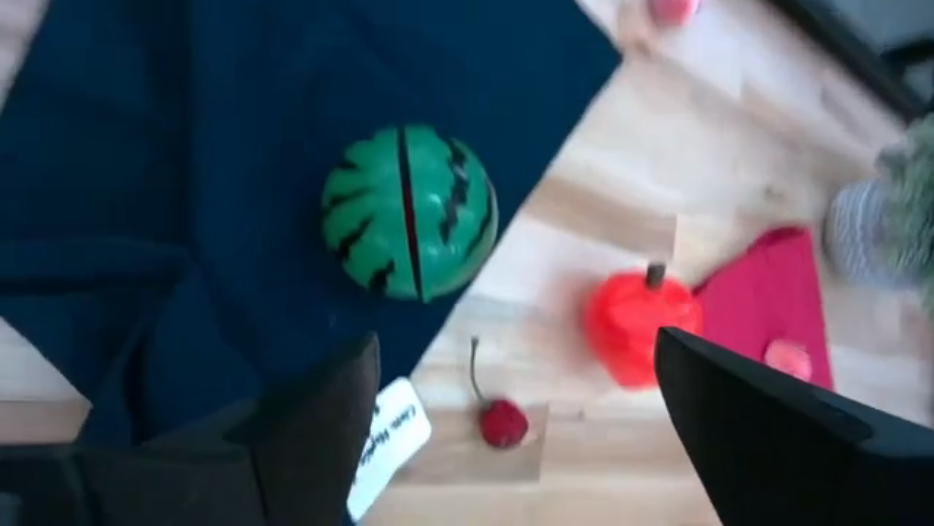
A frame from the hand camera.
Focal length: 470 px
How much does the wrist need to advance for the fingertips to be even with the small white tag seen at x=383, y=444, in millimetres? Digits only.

60

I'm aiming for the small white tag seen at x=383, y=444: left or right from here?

left

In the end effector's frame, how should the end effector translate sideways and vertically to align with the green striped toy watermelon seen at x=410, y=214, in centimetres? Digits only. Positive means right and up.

(-2.9, 2.1)

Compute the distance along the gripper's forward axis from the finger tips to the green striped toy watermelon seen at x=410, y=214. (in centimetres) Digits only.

4.8

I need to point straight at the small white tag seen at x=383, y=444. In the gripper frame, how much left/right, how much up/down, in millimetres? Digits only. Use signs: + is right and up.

(-47, -79)

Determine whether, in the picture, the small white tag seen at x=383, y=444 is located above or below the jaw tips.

below

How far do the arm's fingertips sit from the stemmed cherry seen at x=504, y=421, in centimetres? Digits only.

11.8

